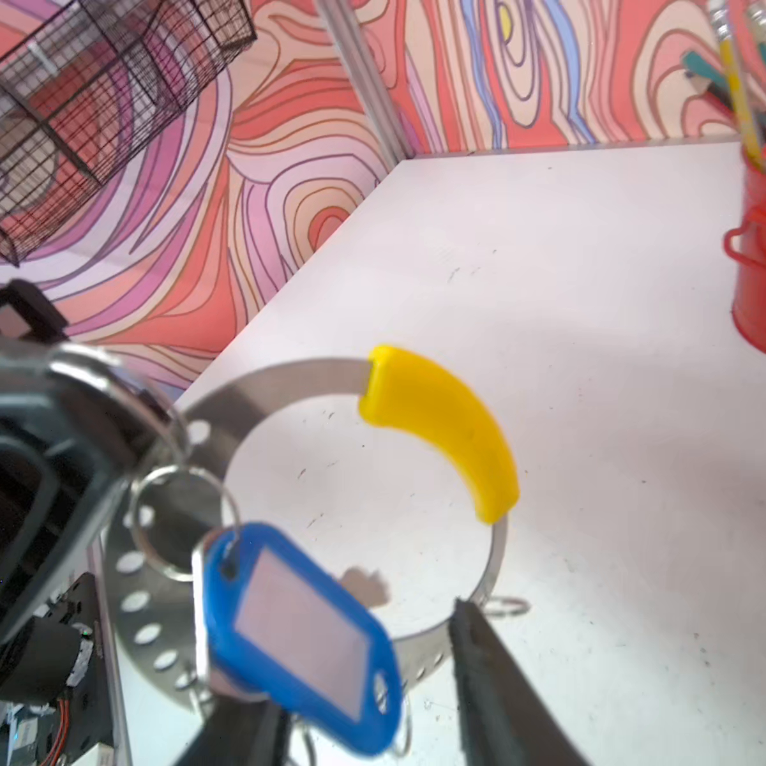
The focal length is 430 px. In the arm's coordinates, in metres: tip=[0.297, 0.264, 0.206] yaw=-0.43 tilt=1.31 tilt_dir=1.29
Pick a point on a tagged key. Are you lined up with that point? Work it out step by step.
Tagged key: pixel (304, 637)
Going straight down, the gripper lands at: (363, 625)
Gap right in the image ≈ 0.004 m
Gap up in the image ≈ -0.010 m
Image right, in the arm's axes = (cos(yaw), sin(yaw)) = (cos(-0.43), sin(-0.43)) = (0.909, -0.417)
Image up, in the arm's axes = (-sin(yaw), cos(yaw)) = (0.417, 0.909)
Move = gap right * image right + gap up * image up = 0.004 * (0.909, -0.417) + (-0.010) * (0.417, 0.909) = (-0.001, -0.011) m
New position = tip + move = (0.297, 0.264) + (-0.001, -0.011) = (0.296, 0.253) m
Length of the move = sqrt((-0.001)^2 + (-0.011)^2) = 0.011 m
Lined up (within 0.02 m)? 0.011 < 0.02, so yes
